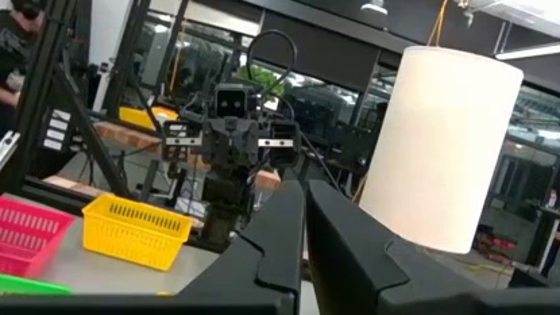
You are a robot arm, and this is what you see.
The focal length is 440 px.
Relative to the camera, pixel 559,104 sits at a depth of 392.2 centimetres.
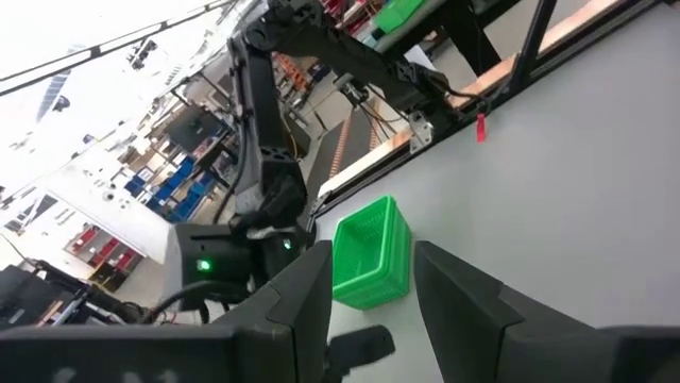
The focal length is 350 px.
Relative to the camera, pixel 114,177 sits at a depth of 431.4 centimetres.
